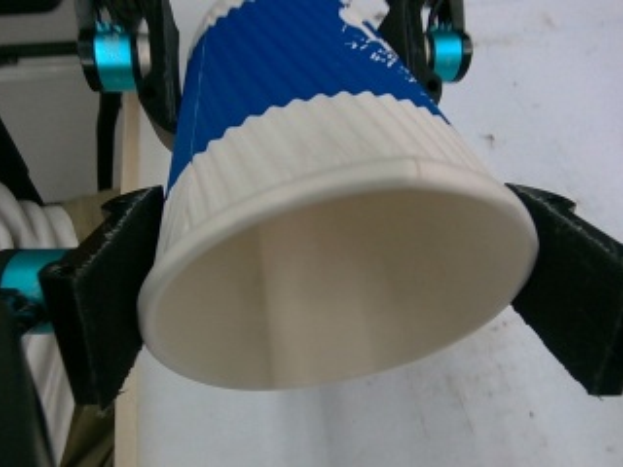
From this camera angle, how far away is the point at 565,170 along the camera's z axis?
1.007 ft

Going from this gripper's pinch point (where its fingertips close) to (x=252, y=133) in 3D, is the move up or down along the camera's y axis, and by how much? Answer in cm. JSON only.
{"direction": "up", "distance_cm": 2.4}

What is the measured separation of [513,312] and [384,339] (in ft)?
0.569

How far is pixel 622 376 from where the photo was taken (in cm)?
7.6

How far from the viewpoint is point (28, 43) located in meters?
1.335

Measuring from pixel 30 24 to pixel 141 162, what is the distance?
1.550 metres

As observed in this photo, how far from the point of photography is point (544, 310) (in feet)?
0.294

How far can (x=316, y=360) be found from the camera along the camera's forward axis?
10.5 centimetres

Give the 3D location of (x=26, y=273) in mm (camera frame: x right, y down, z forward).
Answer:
(-53, 7, 77)

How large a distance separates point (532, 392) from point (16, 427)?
241 mm

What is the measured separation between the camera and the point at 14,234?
319 millimetres

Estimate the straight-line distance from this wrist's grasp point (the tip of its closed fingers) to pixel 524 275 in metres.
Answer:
0.046

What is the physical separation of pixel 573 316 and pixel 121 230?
0.088m

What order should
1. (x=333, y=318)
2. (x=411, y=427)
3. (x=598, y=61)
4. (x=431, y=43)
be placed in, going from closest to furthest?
(x=333, y=318)
(x=431, y=43)
(x=411, y=427)
(x=598, y=61)

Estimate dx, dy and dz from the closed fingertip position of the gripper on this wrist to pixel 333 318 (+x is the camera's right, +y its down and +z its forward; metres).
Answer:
(0.001, 0.015, -0.005)

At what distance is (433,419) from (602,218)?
0.595 ft

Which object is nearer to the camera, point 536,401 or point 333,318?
point 333,318

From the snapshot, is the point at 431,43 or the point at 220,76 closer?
the point at 220,76

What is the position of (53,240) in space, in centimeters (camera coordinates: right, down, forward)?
(-21.3, 0.6, 34.0)

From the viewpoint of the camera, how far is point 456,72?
13.6cm

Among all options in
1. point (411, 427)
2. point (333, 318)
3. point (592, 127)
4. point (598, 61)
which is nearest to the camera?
point (333, 318)

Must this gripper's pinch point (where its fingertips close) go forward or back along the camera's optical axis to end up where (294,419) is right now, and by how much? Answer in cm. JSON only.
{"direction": "forward", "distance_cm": 10.1}

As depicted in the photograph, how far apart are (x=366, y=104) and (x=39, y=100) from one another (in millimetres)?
1459

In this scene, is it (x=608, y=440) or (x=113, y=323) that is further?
(x=608, y=440)

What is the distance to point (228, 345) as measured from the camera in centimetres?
9.5

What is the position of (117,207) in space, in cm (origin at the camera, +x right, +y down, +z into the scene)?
(-4.2, -0.6, 8.9)

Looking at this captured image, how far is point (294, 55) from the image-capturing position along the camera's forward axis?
0.273 ft
